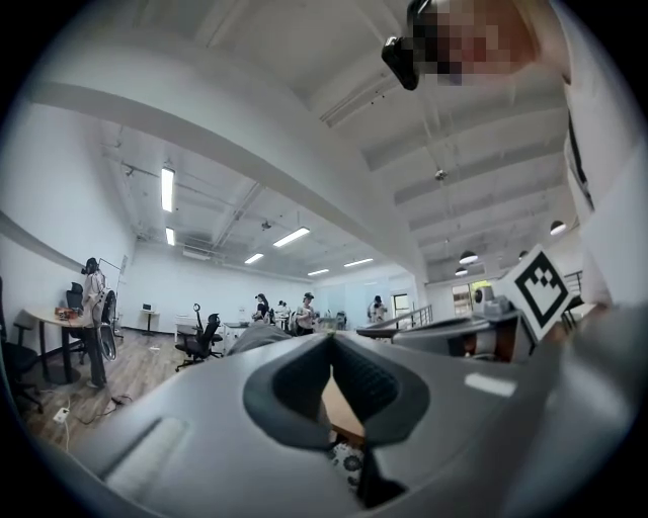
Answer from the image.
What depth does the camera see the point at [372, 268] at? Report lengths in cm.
654.7 cm

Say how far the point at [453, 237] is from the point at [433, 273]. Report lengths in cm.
198.2 cm

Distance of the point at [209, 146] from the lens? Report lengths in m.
0.759 m

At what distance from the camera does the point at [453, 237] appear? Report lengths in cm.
547.0 cm

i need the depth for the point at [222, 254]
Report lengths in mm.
5391 mm

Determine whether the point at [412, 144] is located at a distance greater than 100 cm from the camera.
yes

